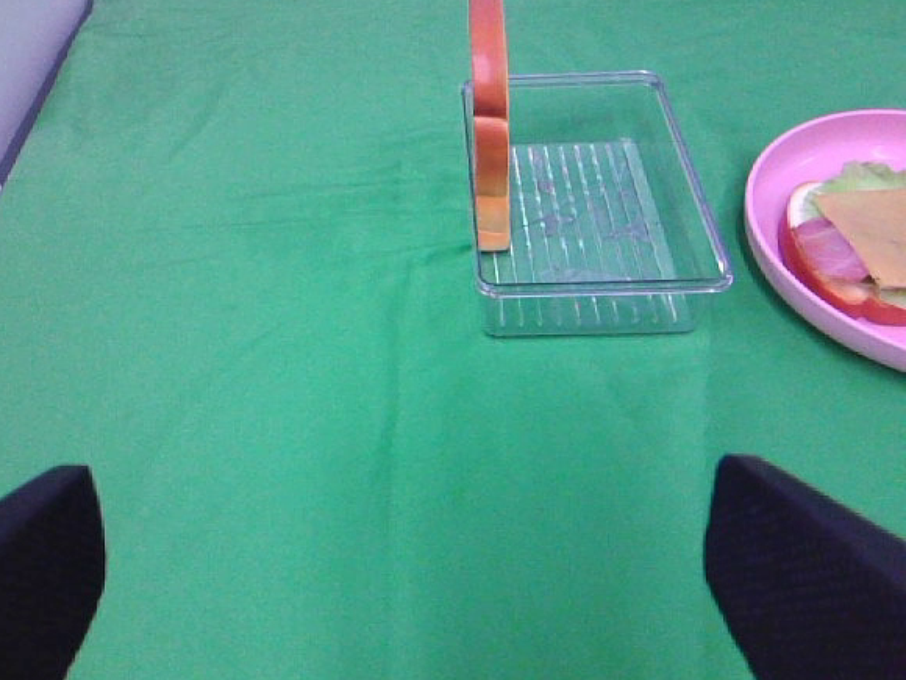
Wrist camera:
- Would 44cm of travel straight ahead put the fingertips further forward than the green cloth at x=380, y=510? Answer in JSON.
- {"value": true}
- Looking at this image, if the gripper moves 70cm forward, will the fingertips stop short of the cheese at x=869, y=216? Answer in JSON.
- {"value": false}
- Would a person carrying the green cloth at x=380, y=510 over to the cheese at x=869, y=216 have to move it toward the right or the left side of the photo? Answer in JSON.
- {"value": "right"}
- Compared with the cheese at x=869, y=216, is the green cloth at x=380, y=510 down or up in the picture? Answer in JSON.
- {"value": "down"}
